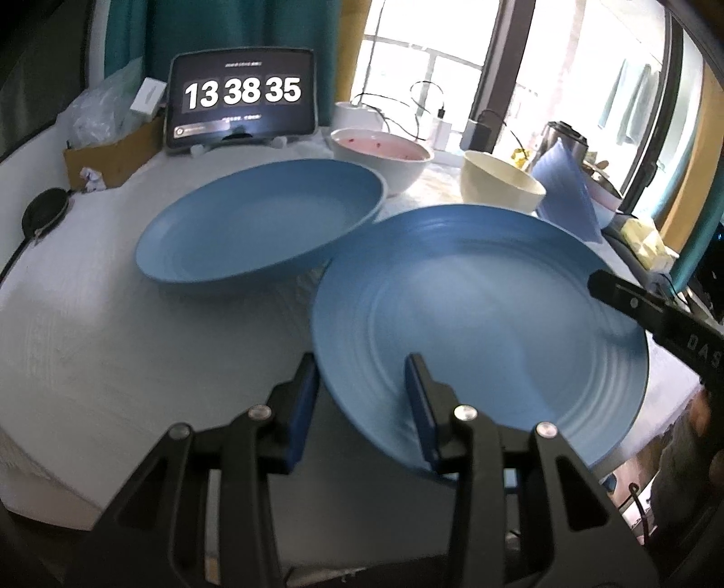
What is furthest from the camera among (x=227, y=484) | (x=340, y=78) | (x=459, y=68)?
(x=459, y=68)

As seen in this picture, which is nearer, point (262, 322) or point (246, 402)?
point (246, 402)

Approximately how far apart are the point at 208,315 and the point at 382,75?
208.9 centimetres

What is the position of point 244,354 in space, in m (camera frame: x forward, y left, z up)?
(0.147, 0.066, -0.036)

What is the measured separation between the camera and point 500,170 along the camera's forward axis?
33.9cm

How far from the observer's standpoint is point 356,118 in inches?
15.55

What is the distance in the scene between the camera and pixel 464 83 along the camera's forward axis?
5.107 feet

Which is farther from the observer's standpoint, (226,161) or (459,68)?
(459,68)

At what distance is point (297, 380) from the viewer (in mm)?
94

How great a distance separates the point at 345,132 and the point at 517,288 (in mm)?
272

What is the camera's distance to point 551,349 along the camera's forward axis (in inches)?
5.42

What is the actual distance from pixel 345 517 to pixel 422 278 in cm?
14.5

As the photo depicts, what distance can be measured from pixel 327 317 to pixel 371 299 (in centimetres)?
3.2

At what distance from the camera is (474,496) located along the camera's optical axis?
0.045 metres

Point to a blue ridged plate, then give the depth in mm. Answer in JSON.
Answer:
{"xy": [479, 324], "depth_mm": 156}

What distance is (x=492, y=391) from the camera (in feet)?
0.411

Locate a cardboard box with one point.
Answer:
[114,154]

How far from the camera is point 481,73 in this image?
1.579 ft

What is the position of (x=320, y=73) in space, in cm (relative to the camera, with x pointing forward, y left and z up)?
(37.2, 6.8, 38.2)
